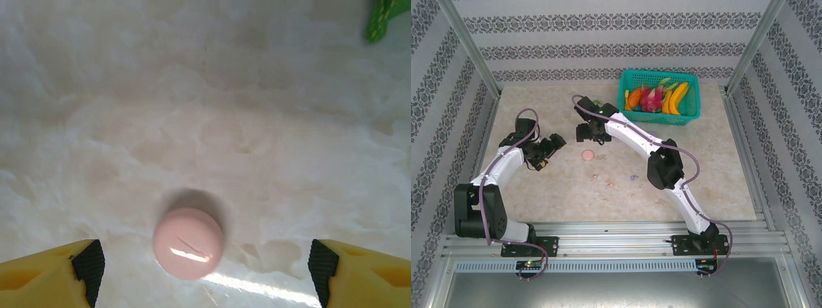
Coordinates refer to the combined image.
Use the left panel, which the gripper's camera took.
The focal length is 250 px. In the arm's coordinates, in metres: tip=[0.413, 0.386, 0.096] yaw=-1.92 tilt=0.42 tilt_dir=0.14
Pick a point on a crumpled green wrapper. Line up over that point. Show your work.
Crumpled green wrapper: pixel (383, 19)
Where the gripper would land: (231, 197)
Gap right in the image ≈ 0.086 m
Gap up in the image ≈ 0.107 m
Image right, in the arm's axes = (cos(yaw), sin(yaw)) = (cos(-1.92), sin(-1.92)) = (-0.342, -0.940)
Image up, in the arm's axes = (-sin(yaw), cos(yaw)) = (0.940, -0.342)
Move = gap right × image right + gap up × image up = 0.086 × (-0.342, -0.940) + 0.107 × (0.940, -0.342) = (0.071, -0.117) m
Target = tip + move = (0.413, 0.386) + (0.071, -0.117) = (0.484, 0.269) m
Length of the move = √(0.071² + (-0.117)²) = 0.137 m
Lined up before the move (within 0.02 m)? 0.137 ≥ 0.02, so no
